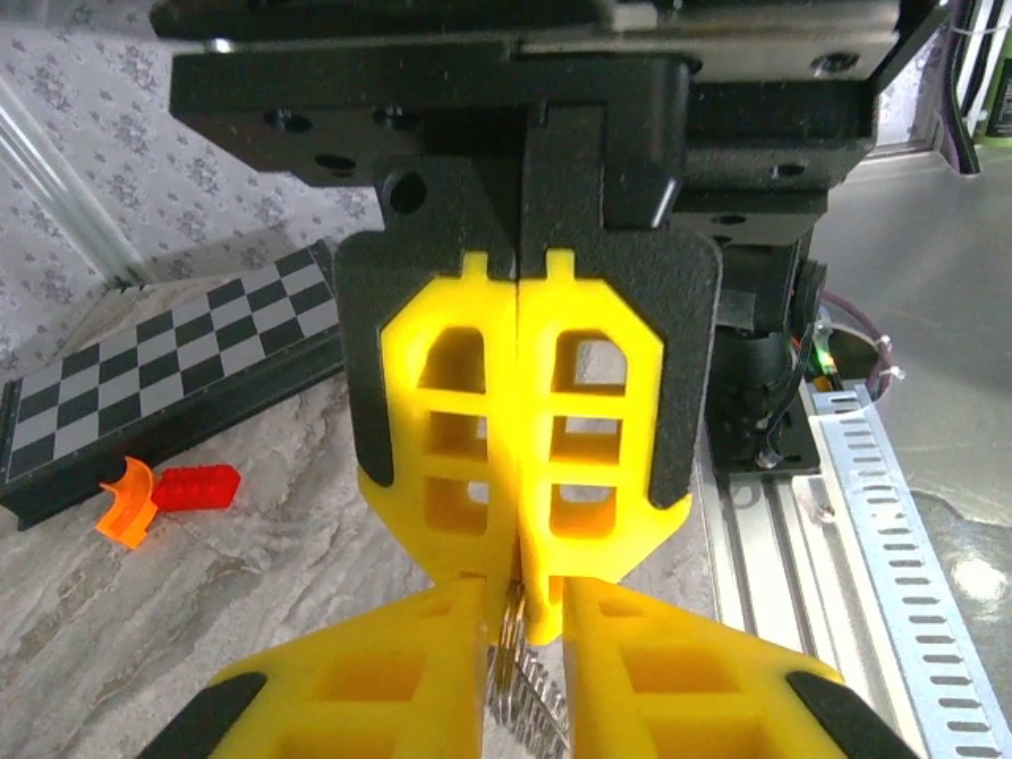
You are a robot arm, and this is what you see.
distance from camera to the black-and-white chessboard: 0.57 meters
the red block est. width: 0.04 meters
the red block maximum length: 0.07 meters
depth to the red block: 0.51 meters
